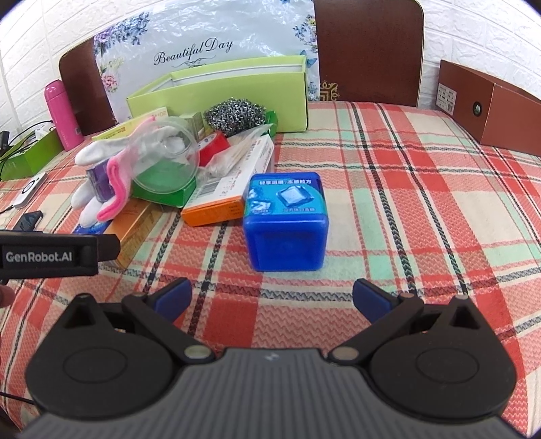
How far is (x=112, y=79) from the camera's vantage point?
422mm

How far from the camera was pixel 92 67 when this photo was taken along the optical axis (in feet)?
1.312

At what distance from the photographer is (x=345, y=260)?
18.5 centimetres

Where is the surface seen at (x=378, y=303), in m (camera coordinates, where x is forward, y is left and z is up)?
(0.095, -0.045, -0.036)

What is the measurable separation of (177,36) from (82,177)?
31.5 cm

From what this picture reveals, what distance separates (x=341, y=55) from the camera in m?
0.375

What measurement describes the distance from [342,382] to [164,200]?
21.3cm

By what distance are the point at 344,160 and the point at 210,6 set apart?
0.375 meters

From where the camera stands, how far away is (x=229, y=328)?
0.154m

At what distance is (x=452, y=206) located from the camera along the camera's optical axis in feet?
0.705

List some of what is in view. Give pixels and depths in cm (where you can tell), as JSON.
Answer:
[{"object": "open green box", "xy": [216, 88], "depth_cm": 29.7}, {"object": "blue gum tub", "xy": [287, 223], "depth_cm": 15.0}, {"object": "steel scourer", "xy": [235, 113], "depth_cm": 27.4}, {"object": "brown box", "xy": [487, 108]}, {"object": "orange-edged box", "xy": [216, 206], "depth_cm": 20.1}, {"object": "clear plastic cup", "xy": [169, 152]}]

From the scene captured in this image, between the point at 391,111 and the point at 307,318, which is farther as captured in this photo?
the point at 391,111

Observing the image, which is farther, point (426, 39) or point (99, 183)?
point (426, 39)

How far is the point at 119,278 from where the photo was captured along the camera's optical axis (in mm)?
186

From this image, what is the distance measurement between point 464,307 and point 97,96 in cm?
71.1

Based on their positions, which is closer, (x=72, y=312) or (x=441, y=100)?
(x=72, y=312)

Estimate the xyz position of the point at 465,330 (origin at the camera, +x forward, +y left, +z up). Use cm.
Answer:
(5.3, -5.9, -3.4)

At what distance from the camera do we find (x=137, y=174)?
20.2 centimetres
